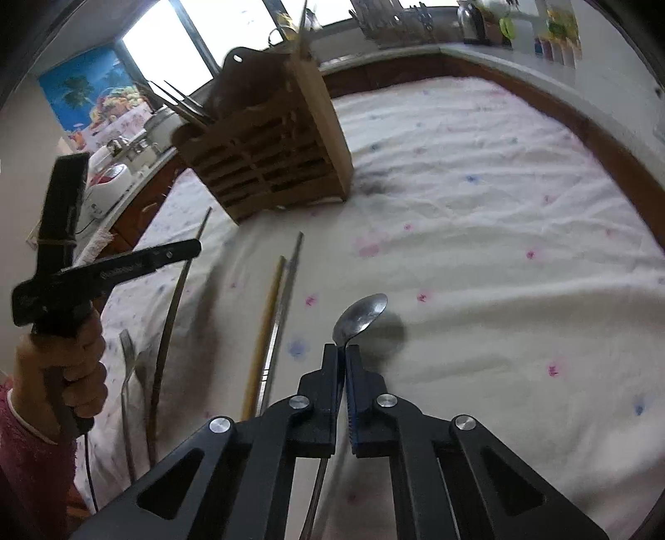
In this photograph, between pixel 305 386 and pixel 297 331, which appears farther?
pixel 297 331

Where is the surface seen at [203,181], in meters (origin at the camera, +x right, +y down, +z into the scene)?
(-0.136, -0.104, 0.219)

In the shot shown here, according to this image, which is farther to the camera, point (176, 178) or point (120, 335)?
point (176, 178)

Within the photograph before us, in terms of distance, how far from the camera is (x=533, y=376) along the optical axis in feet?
0.296

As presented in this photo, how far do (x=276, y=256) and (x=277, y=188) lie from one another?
0.068m

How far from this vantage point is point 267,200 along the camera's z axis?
9.18 inches

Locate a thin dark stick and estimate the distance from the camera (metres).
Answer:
(175, 308), 0.220 metres

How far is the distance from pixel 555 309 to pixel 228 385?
8.02 inches

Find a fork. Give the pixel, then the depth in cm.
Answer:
[129,374], 19.1 cm

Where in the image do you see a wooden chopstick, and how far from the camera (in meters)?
[266, 328], 0.164 meters

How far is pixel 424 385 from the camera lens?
0.111 metres

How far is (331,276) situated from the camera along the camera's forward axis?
0.172m

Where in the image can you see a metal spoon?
(360,317)

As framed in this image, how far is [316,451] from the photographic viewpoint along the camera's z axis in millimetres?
68

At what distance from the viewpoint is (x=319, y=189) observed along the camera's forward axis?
0.215 meters

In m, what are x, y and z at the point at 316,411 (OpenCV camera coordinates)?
(-0.007, 0.043, 0.079)

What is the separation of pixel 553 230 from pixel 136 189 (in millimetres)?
1307

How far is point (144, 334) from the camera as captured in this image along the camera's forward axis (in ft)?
0.713

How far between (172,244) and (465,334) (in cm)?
24.5

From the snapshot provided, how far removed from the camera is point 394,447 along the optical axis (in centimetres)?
6.5

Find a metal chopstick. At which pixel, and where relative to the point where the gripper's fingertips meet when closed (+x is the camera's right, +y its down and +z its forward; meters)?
[285,308], offset (-0.036, -0.020, 0.041)

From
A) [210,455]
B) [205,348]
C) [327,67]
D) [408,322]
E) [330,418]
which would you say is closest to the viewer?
[210,455]
